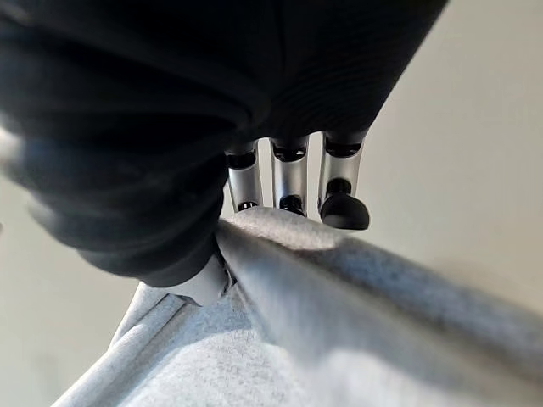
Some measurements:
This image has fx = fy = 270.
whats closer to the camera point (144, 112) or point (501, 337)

Point (144, 112).

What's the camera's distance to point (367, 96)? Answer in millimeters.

74 mm.

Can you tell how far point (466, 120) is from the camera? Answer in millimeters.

357 mm.

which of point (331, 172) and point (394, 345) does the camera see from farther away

Point (331, 172).

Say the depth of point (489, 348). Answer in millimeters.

90 mm.

